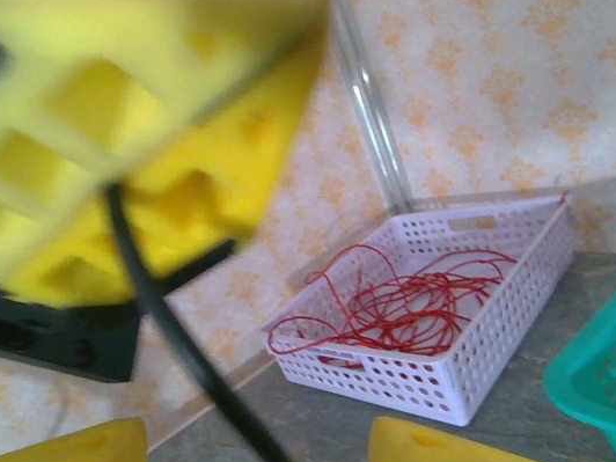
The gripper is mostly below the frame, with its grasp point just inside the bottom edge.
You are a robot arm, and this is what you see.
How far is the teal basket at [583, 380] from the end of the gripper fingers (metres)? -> Approximately 0.262 metres
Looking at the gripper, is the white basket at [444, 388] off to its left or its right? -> Right
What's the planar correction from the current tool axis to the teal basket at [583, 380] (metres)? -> 0.194 metres right / 0.104 metres down
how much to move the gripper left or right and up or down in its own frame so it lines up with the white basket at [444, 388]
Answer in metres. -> 0.156 metres right / 0.183 metres down
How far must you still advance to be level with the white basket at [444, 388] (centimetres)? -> Approximately 22.8 centimetres
